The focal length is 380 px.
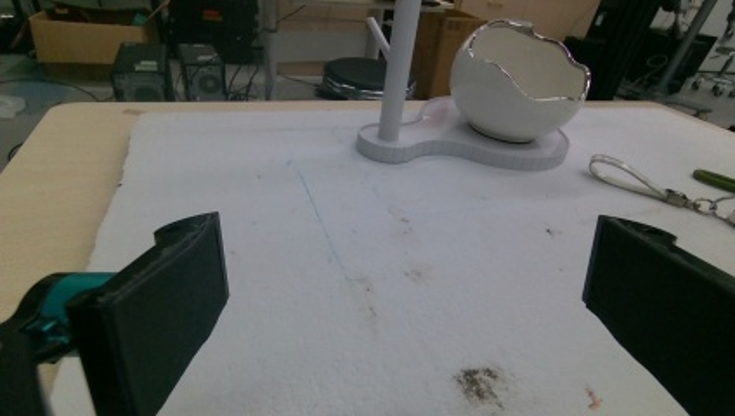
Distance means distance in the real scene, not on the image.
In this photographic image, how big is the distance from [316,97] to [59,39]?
1.28 m

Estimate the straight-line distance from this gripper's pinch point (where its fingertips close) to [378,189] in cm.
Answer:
20.1

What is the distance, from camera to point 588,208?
333 mm

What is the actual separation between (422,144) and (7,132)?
6.179 ft

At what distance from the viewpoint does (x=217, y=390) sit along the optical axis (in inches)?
6.44

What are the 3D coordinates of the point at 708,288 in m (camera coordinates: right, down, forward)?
(0.057, 0.014, 0.063)

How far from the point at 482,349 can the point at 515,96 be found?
9.38 inches

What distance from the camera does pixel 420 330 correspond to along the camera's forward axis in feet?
0.67

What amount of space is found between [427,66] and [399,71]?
2.22 metres

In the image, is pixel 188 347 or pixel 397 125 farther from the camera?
pixel 397 125

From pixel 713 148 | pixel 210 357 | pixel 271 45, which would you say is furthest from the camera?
pixel 271 45

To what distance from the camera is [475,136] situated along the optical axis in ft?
1.29

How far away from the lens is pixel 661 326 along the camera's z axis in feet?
0.24

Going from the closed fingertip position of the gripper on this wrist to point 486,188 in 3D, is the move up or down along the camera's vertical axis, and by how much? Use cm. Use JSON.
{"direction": "up", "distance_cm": 2.5}

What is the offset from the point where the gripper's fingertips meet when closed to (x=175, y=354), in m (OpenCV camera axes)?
(-0.045, 0.020, -0.045)

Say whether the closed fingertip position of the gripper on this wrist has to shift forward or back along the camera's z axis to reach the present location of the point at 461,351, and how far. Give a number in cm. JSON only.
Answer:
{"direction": "forward", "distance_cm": 8.2}

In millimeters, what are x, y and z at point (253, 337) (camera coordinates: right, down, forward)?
(-57, 64, 187)

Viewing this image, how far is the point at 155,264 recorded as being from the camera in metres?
0.06

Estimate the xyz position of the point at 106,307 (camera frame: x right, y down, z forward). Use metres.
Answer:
(-0.037, 0.014, 0.053)

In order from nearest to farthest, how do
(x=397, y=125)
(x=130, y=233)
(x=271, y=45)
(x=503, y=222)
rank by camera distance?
(x=130, y=233)
(x=503, y=222)
(x=397, y=125)
(x=271, y=45)

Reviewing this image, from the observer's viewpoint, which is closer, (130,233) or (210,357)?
(210,357)

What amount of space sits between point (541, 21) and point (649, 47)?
102.1 cm

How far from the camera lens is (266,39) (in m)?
1.70

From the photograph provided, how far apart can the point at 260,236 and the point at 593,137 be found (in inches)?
17.57

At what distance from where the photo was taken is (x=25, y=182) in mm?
292

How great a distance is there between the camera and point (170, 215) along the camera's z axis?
25.4 centimetres

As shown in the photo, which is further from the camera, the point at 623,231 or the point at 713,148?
the point at 713,148
